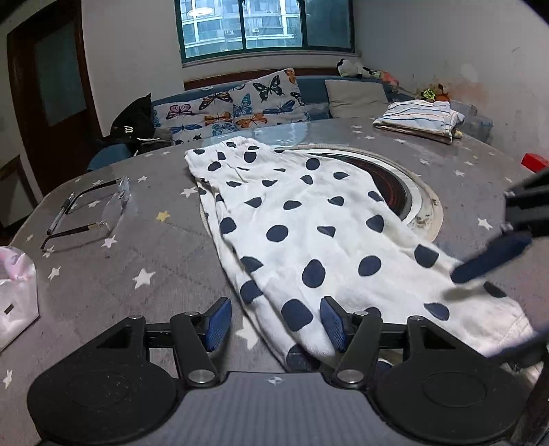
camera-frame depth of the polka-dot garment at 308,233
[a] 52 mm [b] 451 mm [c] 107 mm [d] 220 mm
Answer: [d]
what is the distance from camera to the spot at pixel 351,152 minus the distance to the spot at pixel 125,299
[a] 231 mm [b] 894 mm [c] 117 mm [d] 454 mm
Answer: [a]
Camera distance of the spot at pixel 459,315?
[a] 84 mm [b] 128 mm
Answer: [b]
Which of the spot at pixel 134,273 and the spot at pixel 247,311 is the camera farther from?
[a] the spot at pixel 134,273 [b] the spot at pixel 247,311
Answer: [a]
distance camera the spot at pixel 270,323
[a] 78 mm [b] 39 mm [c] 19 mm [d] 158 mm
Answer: [d]
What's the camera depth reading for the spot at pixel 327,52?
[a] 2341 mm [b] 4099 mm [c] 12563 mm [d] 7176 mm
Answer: [a]
